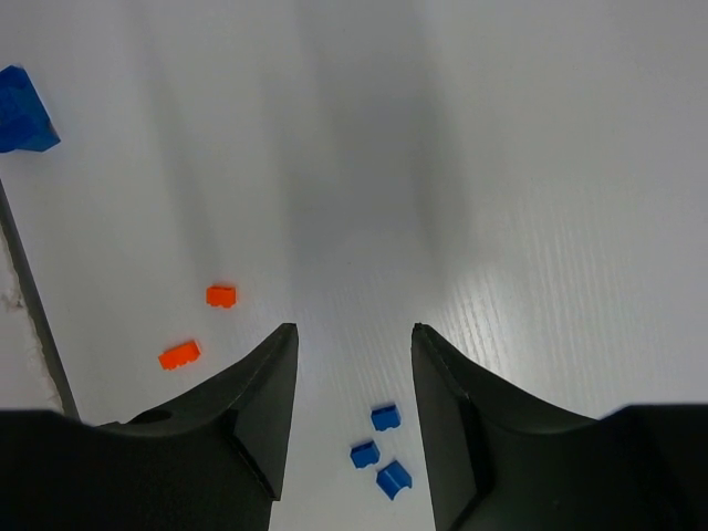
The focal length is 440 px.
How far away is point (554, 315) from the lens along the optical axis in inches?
9.57

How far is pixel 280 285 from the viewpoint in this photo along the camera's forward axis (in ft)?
0.86

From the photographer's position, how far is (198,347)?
27.6cm

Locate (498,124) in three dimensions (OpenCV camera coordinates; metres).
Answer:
(0.073, -0.078, 0.232)

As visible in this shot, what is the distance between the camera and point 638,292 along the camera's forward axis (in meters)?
0.23

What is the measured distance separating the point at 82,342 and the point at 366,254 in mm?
200

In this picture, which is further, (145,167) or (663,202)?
(145,167)

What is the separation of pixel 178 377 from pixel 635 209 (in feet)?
0.94

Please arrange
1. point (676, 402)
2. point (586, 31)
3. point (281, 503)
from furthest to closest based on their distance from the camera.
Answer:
point (281, 503) > point (676, 402) > point (586, 31)

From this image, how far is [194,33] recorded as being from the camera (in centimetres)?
24.7

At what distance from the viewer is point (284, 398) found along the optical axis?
12.1 cm

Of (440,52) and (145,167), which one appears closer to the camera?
(440,52)

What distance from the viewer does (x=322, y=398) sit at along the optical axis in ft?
0.88

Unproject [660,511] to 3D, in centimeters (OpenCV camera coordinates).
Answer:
(2.3, 1.8, 3.3)

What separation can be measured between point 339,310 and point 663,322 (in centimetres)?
18.0

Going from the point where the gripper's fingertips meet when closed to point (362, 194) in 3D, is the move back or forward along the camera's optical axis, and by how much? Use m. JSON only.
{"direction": "forward", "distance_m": 0.099}

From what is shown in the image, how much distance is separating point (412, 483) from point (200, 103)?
263 millimetres

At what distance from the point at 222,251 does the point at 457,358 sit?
192 millimetres

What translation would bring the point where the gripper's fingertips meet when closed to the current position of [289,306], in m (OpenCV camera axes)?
(-0.041, 0.000, 0.115)

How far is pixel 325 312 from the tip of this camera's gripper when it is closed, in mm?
114

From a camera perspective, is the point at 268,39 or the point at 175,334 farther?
the point at 175,334

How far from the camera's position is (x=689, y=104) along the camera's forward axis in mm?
218

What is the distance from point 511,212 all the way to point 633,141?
7.1 centimetres

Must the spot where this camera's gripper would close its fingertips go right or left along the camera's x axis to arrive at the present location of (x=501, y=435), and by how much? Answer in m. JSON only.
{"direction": "right", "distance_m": 0.021}

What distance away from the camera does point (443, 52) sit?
0.23 metres

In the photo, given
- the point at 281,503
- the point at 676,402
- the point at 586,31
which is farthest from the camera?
the point at 281,503

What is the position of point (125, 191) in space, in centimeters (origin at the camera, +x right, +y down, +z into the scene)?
(-14.6, -4.9, 26.7)
